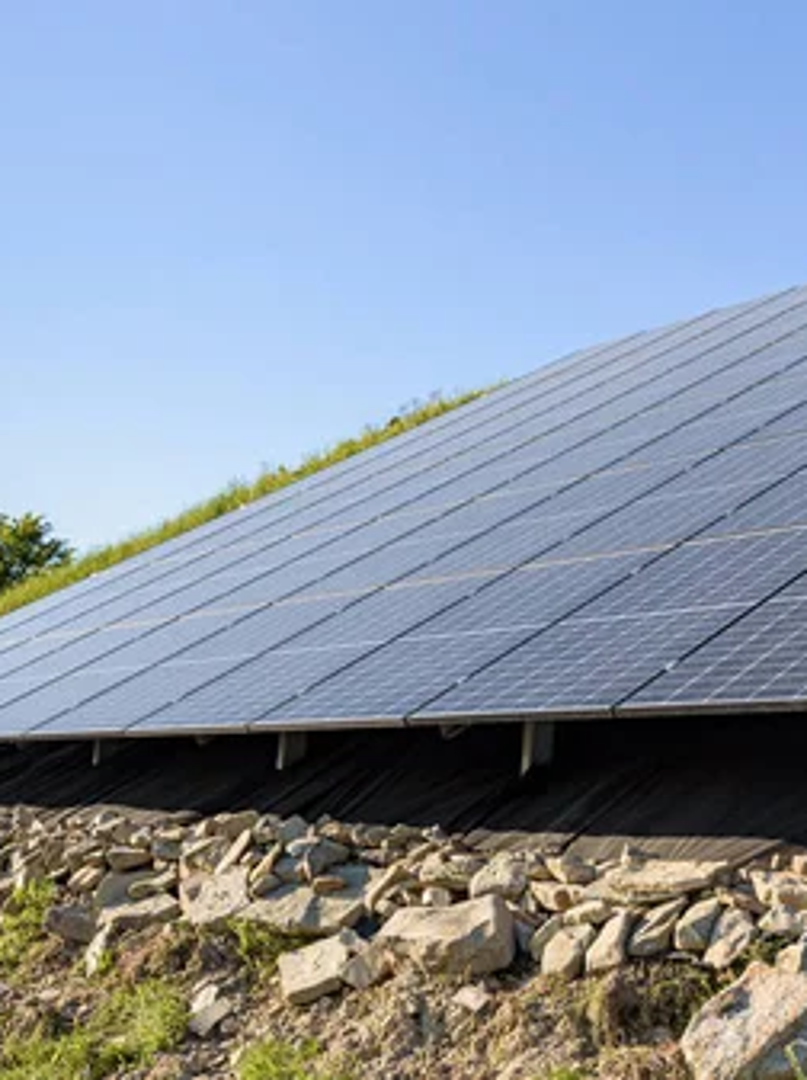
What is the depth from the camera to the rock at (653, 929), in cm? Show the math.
Edge pixels: (628, 955), (687, 900)
Actual size parallel to the image plane ≈ 33.8 cm
Size in the image = √((687 - 628)² + (955 - 900)²) = 81 px
Focal length ≈ 1360 px
Distance from the camera = focal length · actual size / size in the image = 1360 · 33.8 / 81 = 567.5 cm
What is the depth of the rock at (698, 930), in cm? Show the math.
Edge pixels: (708, 898), (686, 953)
Actual size parallel to the image plane ≈ 24.6 cm
Size in the image = √((708 - 686)² + (953 - 898)²) = 59 px
Distance from the camera = focal length · actual size / size in the image = 1360 · 24.6 / 59 = 567.1 cm
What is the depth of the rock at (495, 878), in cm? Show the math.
Edge pixels: (469, 880), (529, 880)
Actual size parallel to the image plane ≈ 29.3 cm
Size in the image = 529 - 469 = 60 px
Distance from the camera = focal length · actual size / size in the image = 1360 · 29.3 / 60 = 664.1 cm
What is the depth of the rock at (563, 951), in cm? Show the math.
Edge pixels: (539, 974), (592, 927)
Actual size parallel to the image plane ≈ 30.2 cm
Size in the image = √((592 - 539)² + (974 - 927)²) = 71 px
Distance from the camera = focal length · actual size / size in the image = 1360 · 30.2 / 71 = 578.5 cm
